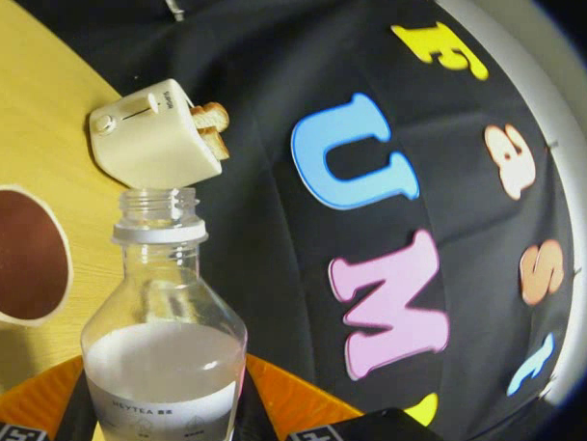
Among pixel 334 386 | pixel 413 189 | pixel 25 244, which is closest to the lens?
pixel 25 244

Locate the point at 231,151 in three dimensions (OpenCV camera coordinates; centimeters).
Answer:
(-14.7, -19.9, 76.5)

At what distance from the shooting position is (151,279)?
9.6cm

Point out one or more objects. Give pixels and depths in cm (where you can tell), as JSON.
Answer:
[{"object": "cream cup", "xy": [2, 260]}, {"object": "clear plastic bottle", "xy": [164, 351]}, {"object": "small cream toaster", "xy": [151, 134], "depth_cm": 38.1}]

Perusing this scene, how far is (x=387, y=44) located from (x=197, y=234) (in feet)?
3.503

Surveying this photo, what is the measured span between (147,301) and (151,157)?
1.258ft

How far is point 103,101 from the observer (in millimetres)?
571

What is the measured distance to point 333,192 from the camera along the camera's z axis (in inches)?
29.84

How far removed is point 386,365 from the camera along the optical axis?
69.0 cm

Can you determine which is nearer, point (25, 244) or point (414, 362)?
point (25, 244)

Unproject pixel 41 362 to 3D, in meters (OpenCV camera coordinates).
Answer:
(-0.186, 0.135, 0.167)

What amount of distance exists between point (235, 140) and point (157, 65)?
1.317ft

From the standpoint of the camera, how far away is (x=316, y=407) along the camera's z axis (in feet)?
0.316

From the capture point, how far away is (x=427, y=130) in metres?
0.805

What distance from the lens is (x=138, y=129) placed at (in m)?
0.377

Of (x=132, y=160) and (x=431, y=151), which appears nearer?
(x=132, y=160)

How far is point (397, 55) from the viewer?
33.48 inches

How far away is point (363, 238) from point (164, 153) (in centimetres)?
50.3
